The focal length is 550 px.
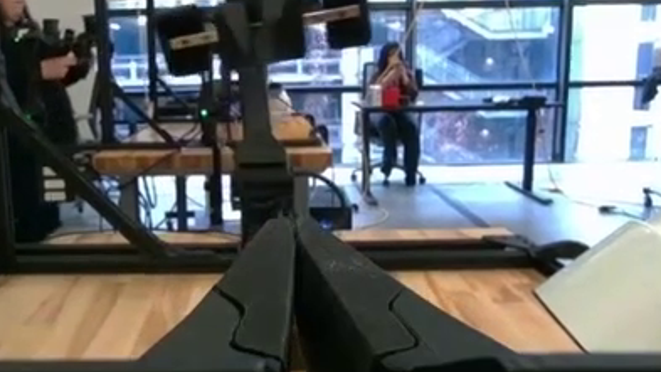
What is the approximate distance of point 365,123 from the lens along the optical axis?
12.924 ft

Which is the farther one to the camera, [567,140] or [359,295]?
[567,140]

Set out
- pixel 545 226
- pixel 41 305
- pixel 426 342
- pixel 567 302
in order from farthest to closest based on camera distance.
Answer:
pixel 545 226
pixel 41 305
pixel 567 302
pixel 426 342

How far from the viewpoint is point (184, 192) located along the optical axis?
2.363 meters

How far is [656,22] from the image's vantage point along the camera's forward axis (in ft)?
14.223

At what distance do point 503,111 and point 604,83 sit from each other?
2.585 feet

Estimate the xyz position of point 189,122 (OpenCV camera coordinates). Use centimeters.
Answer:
(-56.3, -25.4, 211.0)

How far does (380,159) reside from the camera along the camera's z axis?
13.609ft

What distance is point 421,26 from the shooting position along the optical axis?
4.179 meters

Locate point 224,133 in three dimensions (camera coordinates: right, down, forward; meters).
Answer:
(-0.347, -0.170, 1.744)

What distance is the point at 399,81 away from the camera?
3.888 m

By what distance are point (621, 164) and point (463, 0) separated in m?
1.695

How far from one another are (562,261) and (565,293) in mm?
321

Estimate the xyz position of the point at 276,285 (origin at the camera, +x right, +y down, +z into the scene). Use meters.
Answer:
(-0.008, 0.014, 0.077)

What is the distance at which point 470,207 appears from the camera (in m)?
3.747

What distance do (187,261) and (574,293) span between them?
47.2cm

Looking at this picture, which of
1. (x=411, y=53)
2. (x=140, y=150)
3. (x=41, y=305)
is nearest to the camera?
(x=41, y=305)

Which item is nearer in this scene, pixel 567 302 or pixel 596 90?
pixel 567 302

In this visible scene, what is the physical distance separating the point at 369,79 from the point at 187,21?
11.902 ft

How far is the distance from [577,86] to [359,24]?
14.194ft

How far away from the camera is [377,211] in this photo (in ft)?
11.958

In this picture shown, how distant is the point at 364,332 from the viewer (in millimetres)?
68

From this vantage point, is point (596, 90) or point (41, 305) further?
point (596, 90)
